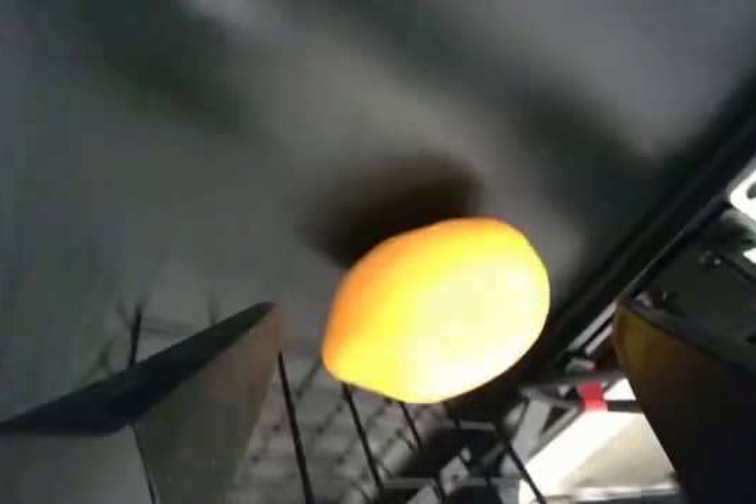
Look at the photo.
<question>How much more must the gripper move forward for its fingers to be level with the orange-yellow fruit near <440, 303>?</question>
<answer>24 millimetres from the fingertips.</answer>
